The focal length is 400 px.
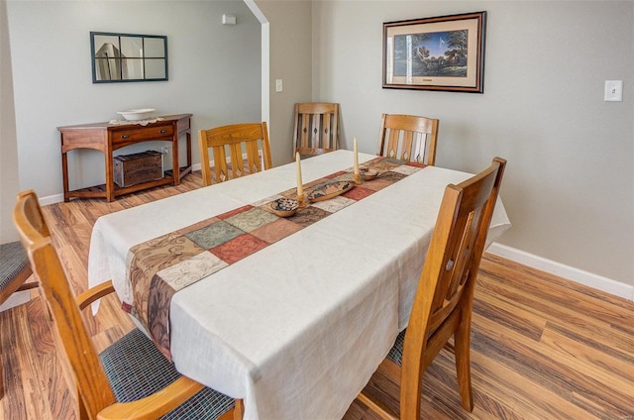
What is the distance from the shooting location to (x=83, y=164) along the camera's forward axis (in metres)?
4.12

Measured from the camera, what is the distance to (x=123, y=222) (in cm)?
144

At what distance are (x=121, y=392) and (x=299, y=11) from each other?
329cm

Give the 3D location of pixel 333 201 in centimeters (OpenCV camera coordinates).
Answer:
(7, -4, 168)

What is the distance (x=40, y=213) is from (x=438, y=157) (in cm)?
265

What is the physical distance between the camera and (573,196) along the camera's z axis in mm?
2467

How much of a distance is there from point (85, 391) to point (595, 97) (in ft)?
8.89

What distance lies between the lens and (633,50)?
2109mm

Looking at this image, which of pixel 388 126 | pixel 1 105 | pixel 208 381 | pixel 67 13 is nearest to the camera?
pixel 208 381

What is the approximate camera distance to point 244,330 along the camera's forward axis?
887 mm

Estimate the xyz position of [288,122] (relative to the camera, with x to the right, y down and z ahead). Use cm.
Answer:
(-26, -80, 366)

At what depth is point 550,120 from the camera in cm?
246

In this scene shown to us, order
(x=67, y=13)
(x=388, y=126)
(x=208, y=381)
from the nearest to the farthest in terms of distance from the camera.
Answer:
1. (x=208, y=381)
2. (x=388, y=126)
3. (x=67, y=13)

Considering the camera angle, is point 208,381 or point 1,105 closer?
point 208,381

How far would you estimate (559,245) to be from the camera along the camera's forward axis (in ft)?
8.46

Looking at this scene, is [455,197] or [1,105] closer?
[455,197]

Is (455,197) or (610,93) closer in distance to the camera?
(455,197)

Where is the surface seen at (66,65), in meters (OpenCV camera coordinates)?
(-2.37, -1.37, 3.79)

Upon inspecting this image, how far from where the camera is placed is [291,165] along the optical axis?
220 centimetres

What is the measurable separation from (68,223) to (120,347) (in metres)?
2.73

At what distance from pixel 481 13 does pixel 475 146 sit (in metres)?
0.86

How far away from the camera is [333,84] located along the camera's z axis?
3602 mm

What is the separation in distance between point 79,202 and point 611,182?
4.38 m
